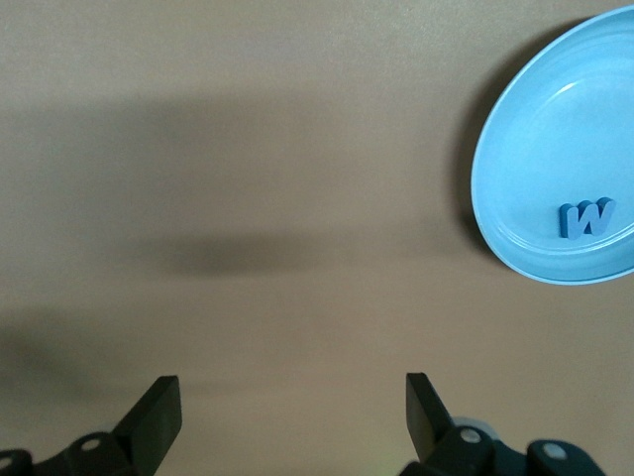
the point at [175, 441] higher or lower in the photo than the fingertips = Lower
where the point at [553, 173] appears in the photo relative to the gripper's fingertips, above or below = Above
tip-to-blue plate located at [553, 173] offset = Right 8 inches; up 4 inches; forward 5 inches
